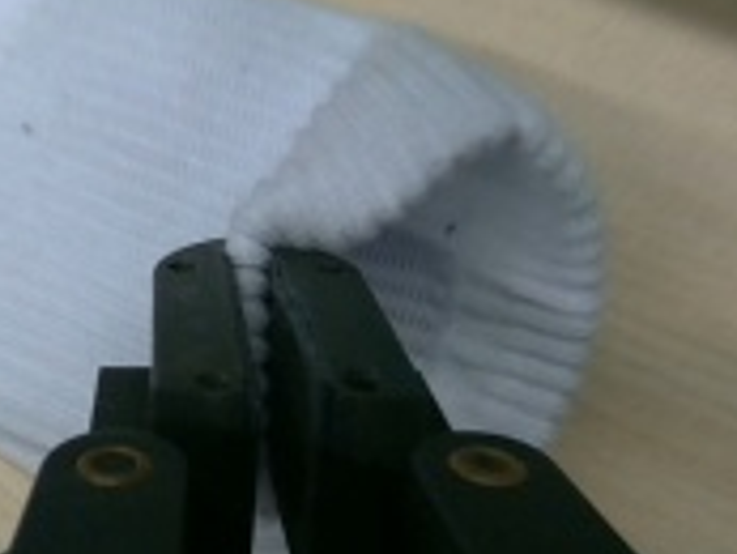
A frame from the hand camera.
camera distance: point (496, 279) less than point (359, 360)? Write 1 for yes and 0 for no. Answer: 0
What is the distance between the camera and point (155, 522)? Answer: About 6.1cm.
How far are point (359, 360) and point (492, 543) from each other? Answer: Roughly 2.0cm in a straight line.
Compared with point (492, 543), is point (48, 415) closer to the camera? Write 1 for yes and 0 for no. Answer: 0
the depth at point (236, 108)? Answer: It's roughly 11.5cm from the lens.
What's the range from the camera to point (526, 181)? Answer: Estimated at 10.0cm.
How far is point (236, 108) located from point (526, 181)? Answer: ~3.7cm
